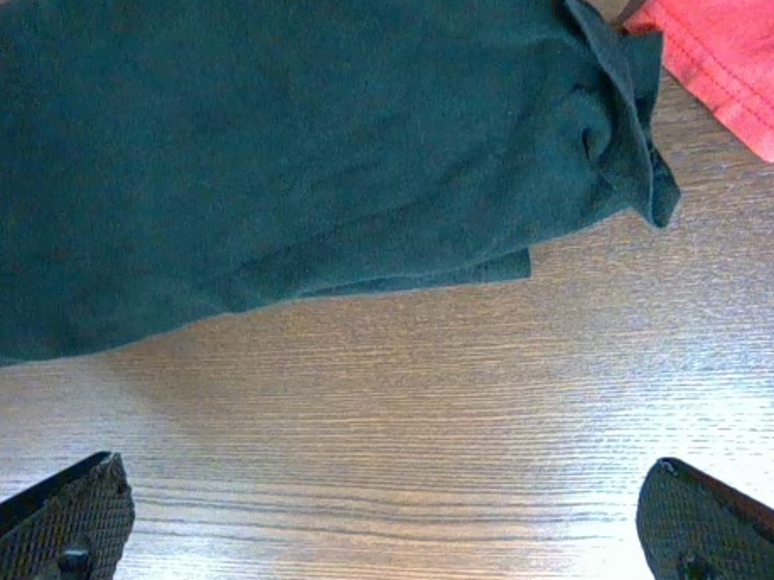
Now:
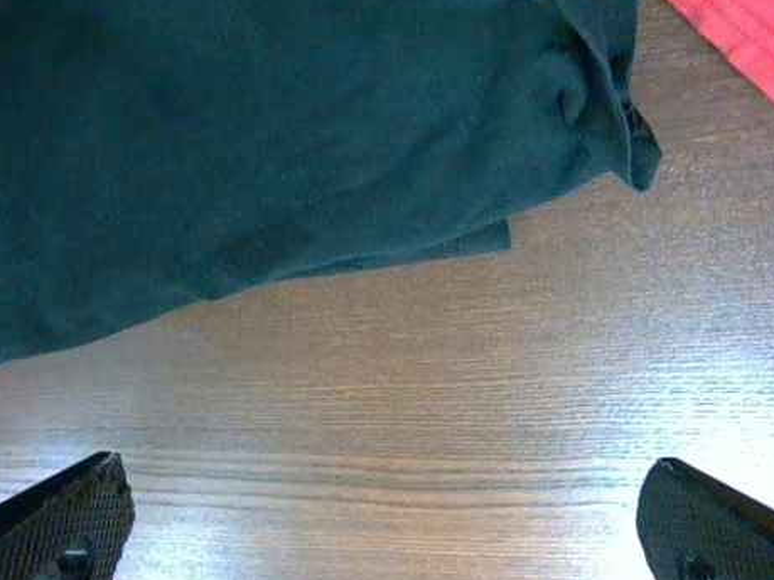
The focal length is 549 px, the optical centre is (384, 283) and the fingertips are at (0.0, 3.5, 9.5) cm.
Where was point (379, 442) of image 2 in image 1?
[382, 474]
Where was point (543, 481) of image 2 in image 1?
[542, 515]
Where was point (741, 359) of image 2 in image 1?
[733, 397]
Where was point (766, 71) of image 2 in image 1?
[750, 127]
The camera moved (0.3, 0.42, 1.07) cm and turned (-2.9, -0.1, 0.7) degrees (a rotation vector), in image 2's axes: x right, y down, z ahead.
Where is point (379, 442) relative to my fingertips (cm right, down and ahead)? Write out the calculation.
In image 1: (382, 474)
Lens distortion: small
Without the rotation = (382, 474) rotated by (2.9, 0.1, -0.7) degrees = (385, 443)
Disparity in x = 385 - 379 = 6 px, too small to triangulate
Depth ~ 28.4 cm
Right of the camera = (x - centre x) * depth / focal length = (379 - 384) * 28.4 / 549 = -0.3 cm
Down from the camera = (y - centre y) * depth / focal length = (442 - 283) * 28.4 / 549 = 8.2 cm
Offset = (right, down, depth) - fingertips = (-0.3, 8.2, 28.4) - (0.0, 3.5, 9.5) = (-0.3, 4.7, 18.9) cm
Between the fingers? no
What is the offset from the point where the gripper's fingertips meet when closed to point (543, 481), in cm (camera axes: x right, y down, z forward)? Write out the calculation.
In image 1: (542, 515)
Lens distortion: small
Without the rotation = (542, 515) rotated by (2.9, 0.1, -0.7) degrees = (543, 481)
Disparity in x = 543 - 543 = 0 px, too small to triangulate
Depth ~ 26.9 cm
Right of the camera = (x - centre x) * depth / focal length = (543 - 384) * 26.9 / 549 = 7.8 cm
Down from the camera = (y - centre y) * depth / focal length = (481 - 283) * 26.9 / 549 = 9.7 cm
Offset = (right, down, depth) - fingertips = (7.8, 9.7, 26.9) - (0.0, 3.5, 9.5) = (7.8, 6.2, 17.4) cm
Between the fingers? no
